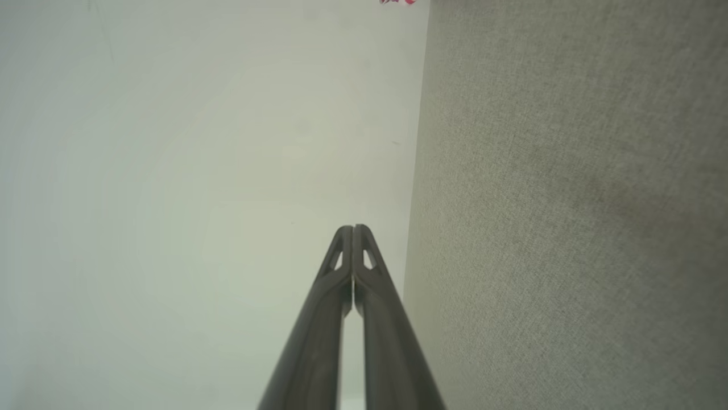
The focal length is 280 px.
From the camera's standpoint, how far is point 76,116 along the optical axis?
0.996 ft

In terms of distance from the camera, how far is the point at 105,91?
29.9cm
